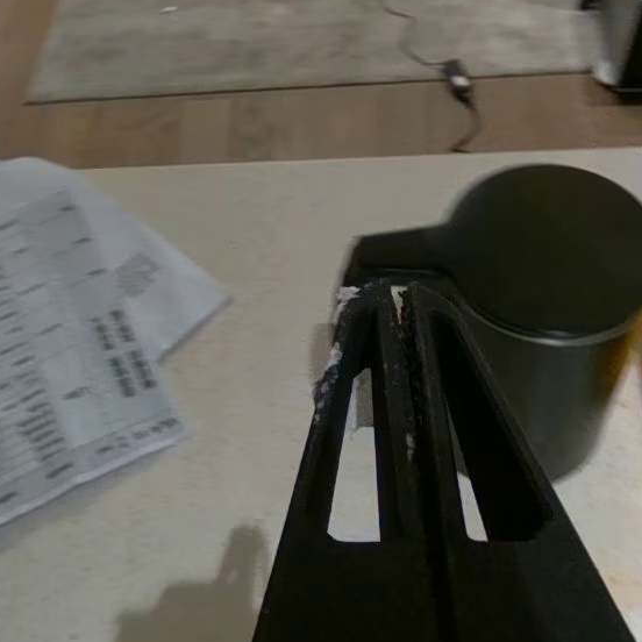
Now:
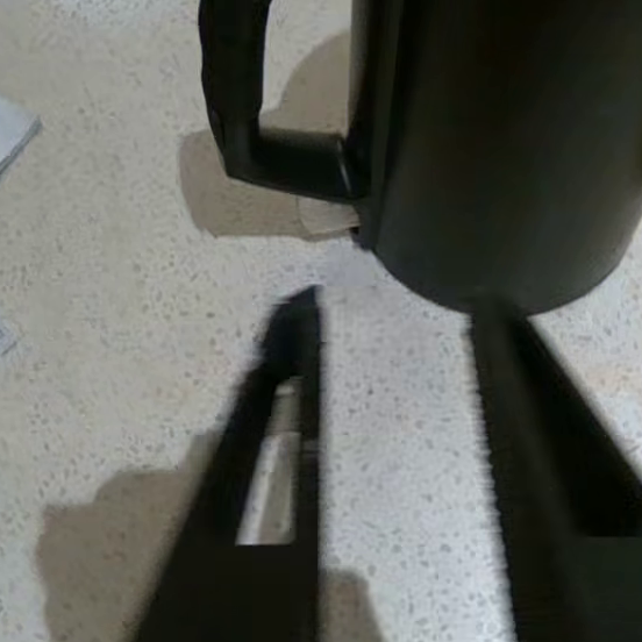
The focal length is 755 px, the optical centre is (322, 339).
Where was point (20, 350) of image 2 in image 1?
[190, 441]
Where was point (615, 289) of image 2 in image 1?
[575, 484]
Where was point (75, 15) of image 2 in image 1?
[267, 230]
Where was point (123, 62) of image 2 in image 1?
[291, 267]
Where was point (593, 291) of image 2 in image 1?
[559, 482]
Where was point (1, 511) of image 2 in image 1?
[161, 537]
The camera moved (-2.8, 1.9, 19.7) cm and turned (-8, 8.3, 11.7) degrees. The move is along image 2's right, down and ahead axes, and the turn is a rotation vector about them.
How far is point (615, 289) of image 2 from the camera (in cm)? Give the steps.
Match in image 1: (575, 484)
Lens distortion: small
Corrected for the turn = (575, 484) rotated by (8, -8.3, -11.7) degrees = (469, 333)
Disparity in x = 469 − 615 = -146 px
Pixels from centre = 469 − 322 = 147 px
Depth = (focal length × move right − pixels from centre × move ahead) ÷ disparity = (755 × (-2.8) − 147 × 19.7) ÷ (-146) = (-2114 − 2895.9) ÷ (-146) = -5009.9 ÷ (-146) = 34.3 cm
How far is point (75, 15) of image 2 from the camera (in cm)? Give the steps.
Match in image 1: (267, 230)
Lens distortion: small
Corrected for the turn = (267, 230) rotated by (8, -8.3, -11.7) degrees = (119, 142)
Disparity in y = 142 − 15 = 127 px
Pixels from centre = 142 − 339 = -197 px
Depth = (focal length × move down − pixels from centre × move ahead) ÷ disparity = (755 × 1.9 − (-197) × 19.7) ÷ 127 = (1434.5 − (-3880.9)) ÷ 127 = 5315.4 ÷ 127 = 41.9 cm
